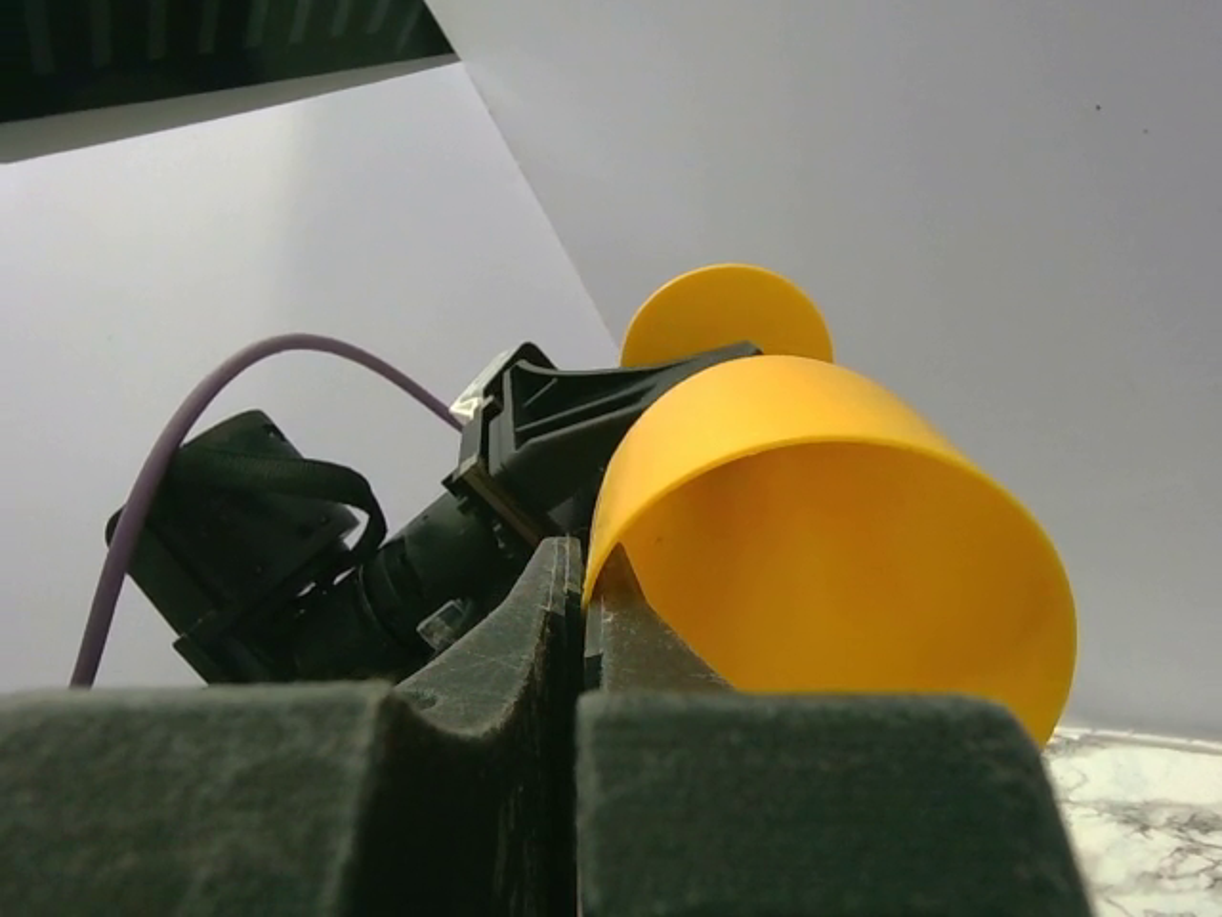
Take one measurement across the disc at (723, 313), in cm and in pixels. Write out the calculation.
Actual span ≈ 6.3 cm
Edges: (635, 316), (818, 311)
Apparent span = √((818 - 635)² + (316 - 311)²) = 183 px
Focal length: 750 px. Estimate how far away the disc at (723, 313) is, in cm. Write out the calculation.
Distance from the camera = focal length × actual span / apparent span = 750 × 6.3 / 183 = 25.8 cm
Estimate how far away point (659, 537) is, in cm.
17.5
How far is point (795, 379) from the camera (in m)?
0.138
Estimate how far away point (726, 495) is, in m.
0.187
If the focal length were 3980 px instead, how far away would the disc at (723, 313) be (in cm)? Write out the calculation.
Distance from the camera = focal length × actual span / apparent span = 3980 × 6.3 / 183 = 137.0 cm
